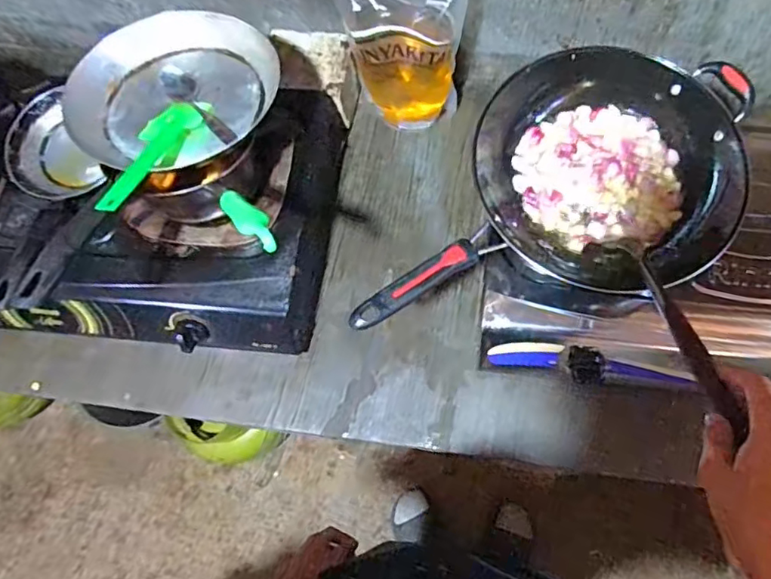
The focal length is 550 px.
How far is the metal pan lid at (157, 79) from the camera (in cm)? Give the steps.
Edge pixels: (63, 91), (277, 90)
Real size ≈ 25.9 cm
Size in the image = sqrt((277 - 63)^2 + (91 - 90)^2) = 214 px
Distance from the camera = focal length * real size / size in the image = 550 * 25.9 / 214 = 66.6 cm
